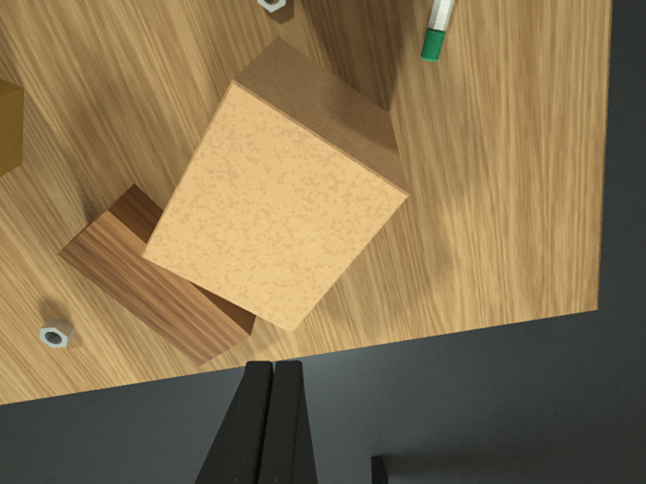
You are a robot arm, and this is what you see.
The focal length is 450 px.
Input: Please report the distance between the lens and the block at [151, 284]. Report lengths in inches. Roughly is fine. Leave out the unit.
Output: 10
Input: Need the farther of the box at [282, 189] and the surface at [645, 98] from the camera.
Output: surface at [645, 98]
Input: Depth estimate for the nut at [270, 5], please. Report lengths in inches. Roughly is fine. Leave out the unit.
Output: 8
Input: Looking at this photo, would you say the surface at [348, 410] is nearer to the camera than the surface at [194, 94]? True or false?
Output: False
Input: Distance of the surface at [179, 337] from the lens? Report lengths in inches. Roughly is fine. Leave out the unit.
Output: 11
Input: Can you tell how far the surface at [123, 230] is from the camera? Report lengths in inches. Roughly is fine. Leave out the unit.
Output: 10
